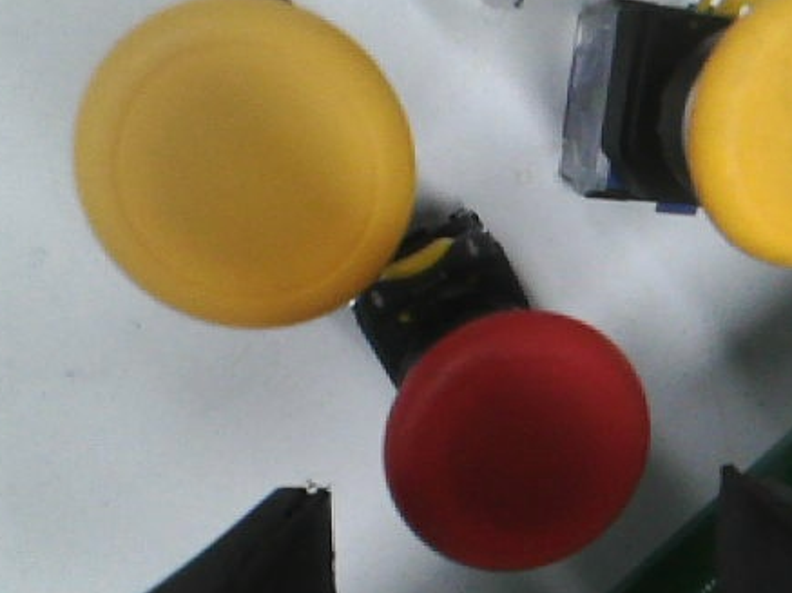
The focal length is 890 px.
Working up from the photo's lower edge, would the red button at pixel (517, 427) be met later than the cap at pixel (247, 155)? No
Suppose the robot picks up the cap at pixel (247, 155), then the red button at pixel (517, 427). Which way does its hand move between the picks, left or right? Right
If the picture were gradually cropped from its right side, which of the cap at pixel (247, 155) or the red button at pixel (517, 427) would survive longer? The cap
